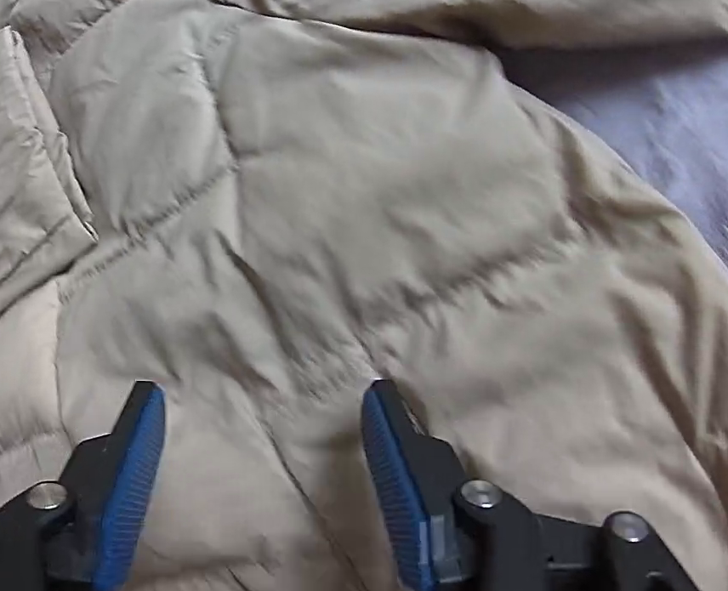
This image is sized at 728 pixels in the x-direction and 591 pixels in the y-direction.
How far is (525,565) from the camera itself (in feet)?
0.214

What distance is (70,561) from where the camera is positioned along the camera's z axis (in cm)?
6.0

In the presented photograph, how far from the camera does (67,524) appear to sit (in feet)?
0.217

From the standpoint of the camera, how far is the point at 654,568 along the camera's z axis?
0.064 meters

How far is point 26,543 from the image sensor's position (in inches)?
2.26

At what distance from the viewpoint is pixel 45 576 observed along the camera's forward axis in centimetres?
5.4

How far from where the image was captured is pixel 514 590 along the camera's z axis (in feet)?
0.200

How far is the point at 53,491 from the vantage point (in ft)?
0.226
